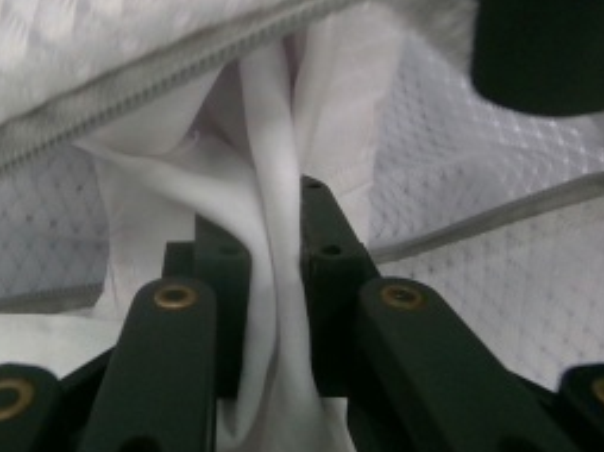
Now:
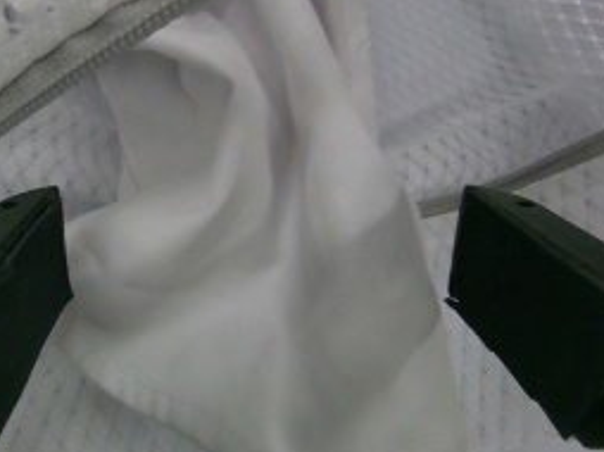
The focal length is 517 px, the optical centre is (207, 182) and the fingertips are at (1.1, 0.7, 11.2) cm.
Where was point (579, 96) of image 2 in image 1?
[491, 165]
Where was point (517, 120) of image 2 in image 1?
[435, 183]
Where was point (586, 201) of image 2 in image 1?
[485, 267]
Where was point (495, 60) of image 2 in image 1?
[425, 122]
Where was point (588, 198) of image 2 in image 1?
[487, 265]
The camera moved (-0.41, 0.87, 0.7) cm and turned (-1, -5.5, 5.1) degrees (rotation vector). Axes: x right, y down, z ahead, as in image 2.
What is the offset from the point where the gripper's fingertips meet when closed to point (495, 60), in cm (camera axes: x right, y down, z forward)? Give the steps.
In image 1: (425, 122)
Lens distortion: small
Without the rotation = (425, 122) rotated by (1, 5.5, -5.1) degrees = (480, 87)
Parallax in y = 87 - 60 = 27 px
Pixels from centre = 87 - 182 = -95 px
Depth = (focal length · move down - pixels from centre · move ahead) / parallax = (517 · 0.87 - (-95) · 0.7) / 27 = (449.79 - (-66.5)) / 27 = 516.29 / 27 = 19.1 cm
Right of the camera ≈ 10.8 cm
Down from the camera ≈ -4.5 cm
Offset = (right, down, depth) - fingertips = (10.8, -4.5, 19.1) - (1.1, 0.7, 11.2) = (9.7, -5.2, 7.9) cm
Between the fingers? no
